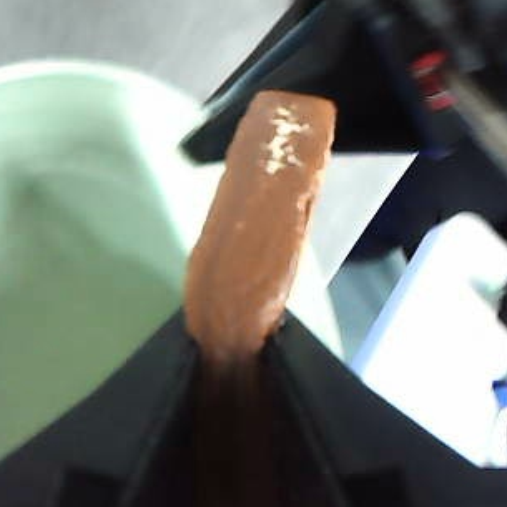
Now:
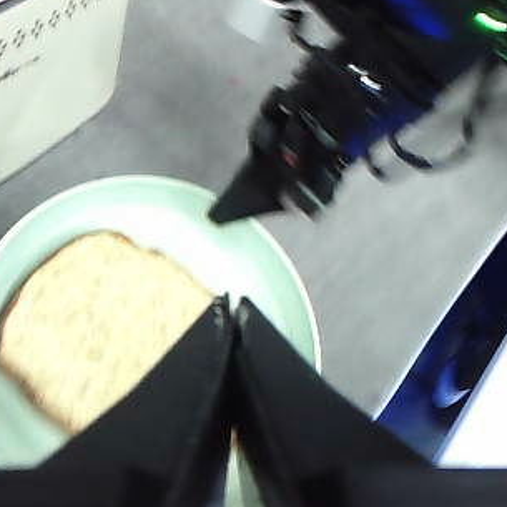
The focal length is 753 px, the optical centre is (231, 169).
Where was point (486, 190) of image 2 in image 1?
hidden
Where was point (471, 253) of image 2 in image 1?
[372, 191]
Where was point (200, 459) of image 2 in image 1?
on the gripper
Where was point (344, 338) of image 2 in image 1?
hidden
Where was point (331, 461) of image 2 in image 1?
on the gripper
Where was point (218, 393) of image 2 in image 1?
on the gripper
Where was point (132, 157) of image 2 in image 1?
out of view
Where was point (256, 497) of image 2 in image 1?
on the gripper
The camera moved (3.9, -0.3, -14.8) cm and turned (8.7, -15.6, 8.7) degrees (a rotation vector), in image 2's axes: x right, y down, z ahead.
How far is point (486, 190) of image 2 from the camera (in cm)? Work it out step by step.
In image 1: hidden, so can't triangulate
Estimated depth ≈ 63.8 cm
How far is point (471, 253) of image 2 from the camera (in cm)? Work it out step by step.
In image 1: (372, 191)
Lens distortion: small
Corrected for the turn = (372, 191) rotated by (-8.7, 15.6, -8.7) degrees = (616, 274)
Parallax in x = 616 − 471 = 145 px
Pixels from centre = 616 − 231 = 385 px
Depth = (focal length × move right − pixels from centre × move ahead) / parallax = (753 × 3.9 − 385 × (-14.8)) / 145 = (2936.7 − (-5698)) / 145 = 8634.7 / 145 = 59.5 cm
